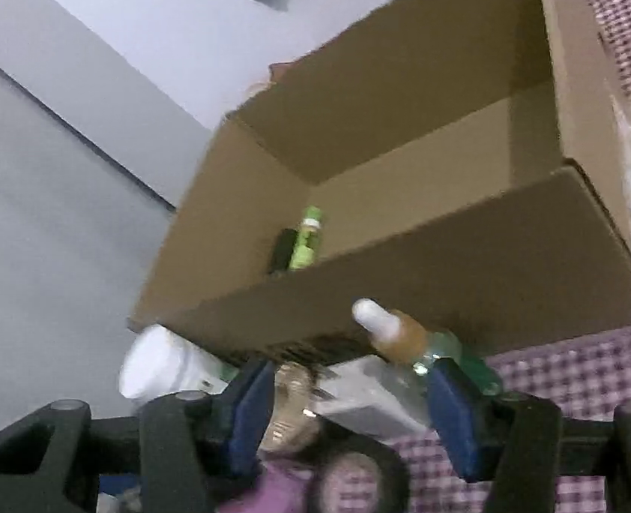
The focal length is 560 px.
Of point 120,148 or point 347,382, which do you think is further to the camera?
point 120,148

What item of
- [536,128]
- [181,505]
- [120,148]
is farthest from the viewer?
[120,148]

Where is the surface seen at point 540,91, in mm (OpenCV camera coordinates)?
(168, -125, 385)

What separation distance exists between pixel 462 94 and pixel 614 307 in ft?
0.793

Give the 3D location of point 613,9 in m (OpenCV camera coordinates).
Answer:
(0.236, -0.202, 0.373)

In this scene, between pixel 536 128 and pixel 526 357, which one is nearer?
pixel 526 357

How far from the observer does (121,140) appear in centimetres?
136.2

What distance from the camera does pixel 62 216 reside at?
1334 millimetres

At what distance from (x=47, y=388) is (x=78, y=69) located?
75.9 centimetres

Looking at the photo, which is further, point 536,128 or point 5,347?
point 5,347

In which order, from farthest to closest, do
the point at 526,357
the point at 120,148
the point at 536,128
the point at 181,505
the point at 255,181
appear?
the point at 120,148
the point at 255,181
the point at 536,128
the point at 526,357
the point at 181,505

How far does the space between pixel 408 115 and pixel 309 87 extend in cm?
8.6

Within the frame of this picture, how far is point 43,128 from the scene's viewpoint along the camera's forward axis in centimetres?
133.8

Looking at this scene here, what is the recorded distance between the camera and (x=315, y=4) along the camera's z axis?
1.537 m

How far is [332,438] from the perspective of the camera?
306 millimetres

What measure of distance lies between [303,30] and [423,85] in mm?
1317

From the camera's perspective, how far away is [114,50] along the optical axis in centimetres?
114.0

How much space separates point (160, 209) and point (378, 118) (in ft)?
3.900

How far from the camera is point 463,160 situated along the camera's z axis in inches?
16.32

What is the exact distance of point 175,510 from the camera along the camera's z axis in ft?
0.210

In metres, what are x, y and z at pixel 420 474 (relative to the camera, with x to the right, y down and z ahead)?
(0.057, 0.121, 0.290)

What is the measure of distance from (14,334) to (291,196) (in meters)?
0.981

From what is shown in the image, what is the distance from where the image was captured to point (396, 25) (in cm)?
38.7
